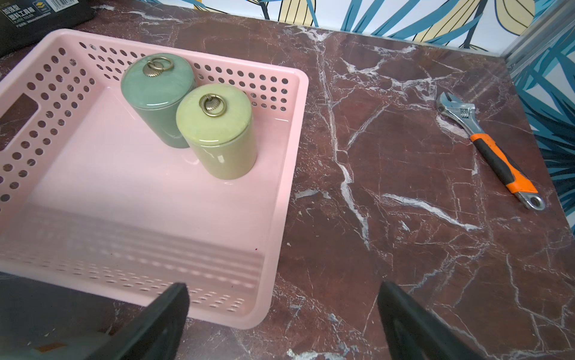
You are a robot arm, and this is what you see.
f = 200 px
* **sideways offset of the green canister near <158, 80> from fingertips:** 0.138 m to the left
* **TCP centering move for the orange-handled wrench near <460, 110>:** 0.288 m to the right, 0.032 m up
* **the pink basket near <120, 221> depth (from camera):** 0.252 m
* **TCP lateral offset to the pink basket near <120, 221>:** 0.203 m to the left
* **the green canister near <158, 80> depth from viewpoint:** 0.222 m
* **remaining stroke from the gripper tips to the orange-handled wrench near <460, 110>:** 0.281 m
